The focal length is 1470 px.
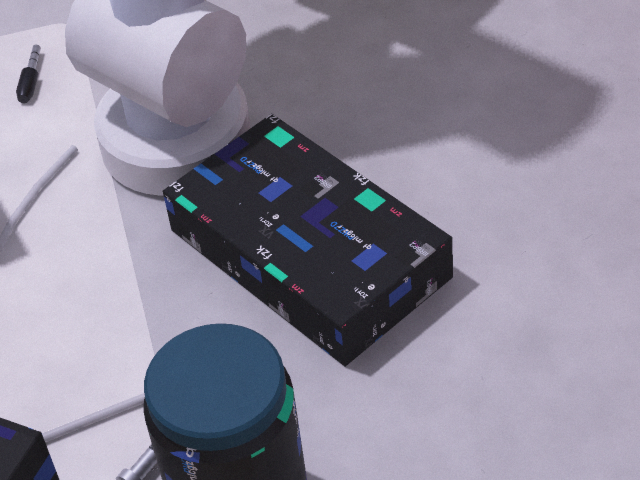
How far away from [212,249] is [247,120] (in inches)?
4.47

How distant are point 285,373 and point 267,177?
0.732ft

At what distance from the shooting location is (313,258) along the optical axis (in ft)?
3.000

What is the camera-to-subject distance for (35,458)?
79.6 centimetres

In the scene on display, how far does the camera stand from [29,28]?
114.8 centimetres

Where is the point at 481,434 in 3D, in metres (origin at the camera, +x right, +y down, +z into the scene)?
(0.095, 0.115, 0.868)

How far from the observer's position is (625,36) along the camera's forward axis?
1.090 meters

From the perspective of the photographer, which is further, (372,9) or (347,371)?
(372,9)

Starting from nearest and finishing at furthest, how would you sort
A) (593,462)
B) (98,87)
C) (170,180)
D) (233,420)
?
(233,420), (593,462), (170,180), (98,87)

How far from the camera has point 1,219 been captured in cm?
101.3

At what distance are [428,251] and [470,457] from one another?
0.132m

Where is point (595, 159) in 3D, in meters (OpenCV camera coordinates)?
(0.189, -0.055, 1.009)

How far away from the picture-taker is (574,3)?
1.119 meters

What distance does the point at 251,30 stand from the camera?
1126 mm

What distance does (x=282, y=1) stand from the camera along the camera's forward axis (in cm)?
114.6

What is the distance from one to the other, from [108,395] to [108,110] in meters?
0.222

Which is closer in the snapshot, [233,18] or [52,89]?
[233,18]
